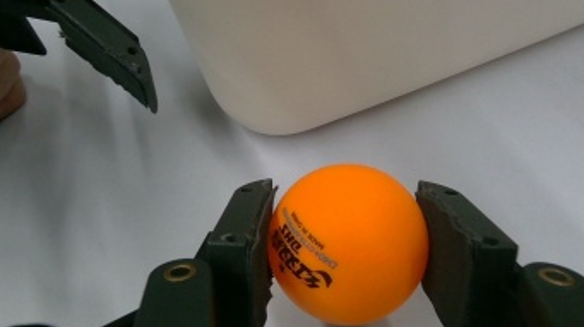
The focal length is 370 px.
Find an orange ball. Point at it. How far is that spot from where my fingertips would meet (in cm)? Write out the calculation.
Where the fingertips would meet: at (337, 203), depth: about 11.2 cm
Orange ball: at (350, 237), depth: about 7.0 cm
Ahead = object depth - fingertip depth = 7.0 - 11.2 = -4.2 cm
Right of the fingertips: about -0.1 cm
Down from the fingertips: about 0.4 cm
Distance = sqrt(ahead^2 + right^2 + down^2) = sqrt((-4.2)^2 + (-0.1)^2 + 0.4^2) = 4.2 cm
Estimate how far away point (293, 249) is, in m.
0.071
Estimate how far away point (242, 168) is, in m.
0.170
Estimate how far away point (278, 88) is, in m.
0.141
